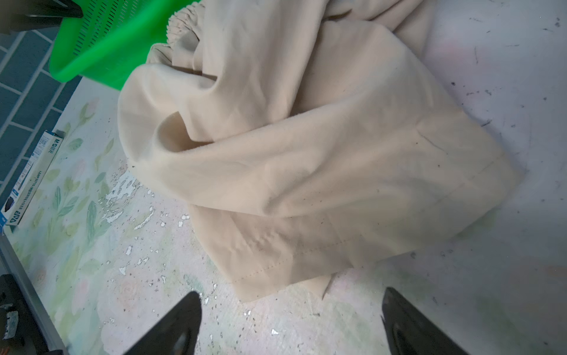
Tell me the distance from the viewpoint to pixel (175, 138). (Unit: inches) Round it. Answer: 6 in
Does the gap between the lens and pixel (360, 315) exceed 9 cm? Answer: yes
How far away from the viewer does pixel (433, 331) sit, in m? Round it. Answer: 0.07 m
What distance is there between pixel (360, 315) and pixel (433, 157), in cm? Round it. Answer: 13 cm
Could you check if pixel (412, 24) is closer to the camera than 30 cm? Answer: yes
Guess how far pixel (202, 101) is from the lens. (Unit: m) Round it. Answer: 0.14 m
